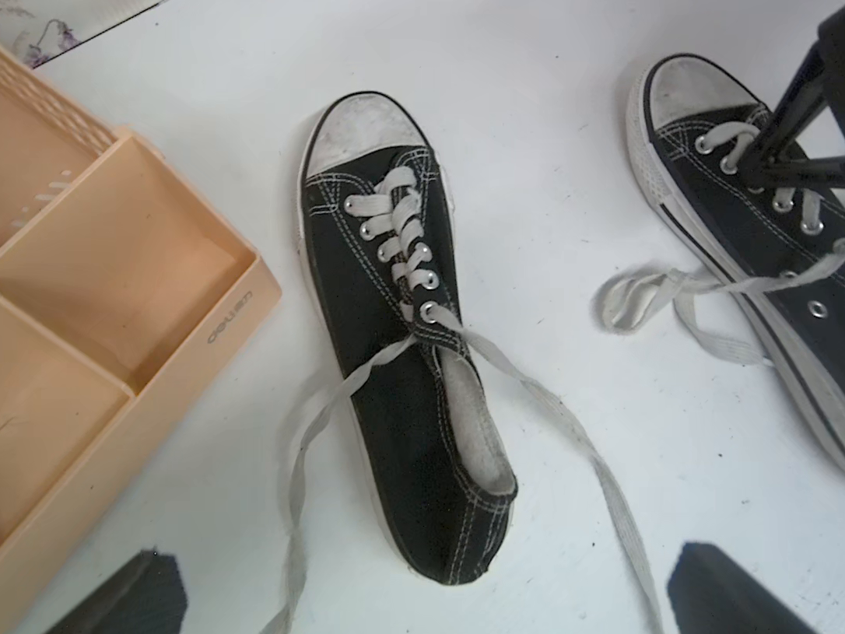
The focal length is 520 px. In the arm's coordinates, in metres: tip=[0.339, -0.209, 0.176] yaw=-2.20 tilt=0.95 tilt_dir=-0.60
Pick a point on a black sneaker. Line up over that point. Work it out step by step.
Black sneaker: pixel (374, 215)
Where the gripper would land: (443, 569)
Offset right in the picture ≈ -0.035 m
Offset up in the picture ≈ 0.155 m
Picture right, in the arm's axes = (cos(yaw), sin(yaw)) = (cos(-2.20), sin(-2.20)) = (-0.589, -0.808)
Picture up, in the arm's axes = (-sin(yaw), cos(yaw)) = (0.808, -0.589)
Move = offset right × picture right + offset up × picture up = -0.035 × (-0.589, -0.808) + 0.155 × (0.808, -0.589) = (0.146, -0.063) m
Goal = tip + move = (0.339, -0.209) + (0.146, -0.063) = (0.485, -0.272) m
Distance to move = √(0.146² + (-0.063)²) = 0.159 m
Lined up to begin with (within 0.02 m)? 0.159 ≥ 0.02, so no
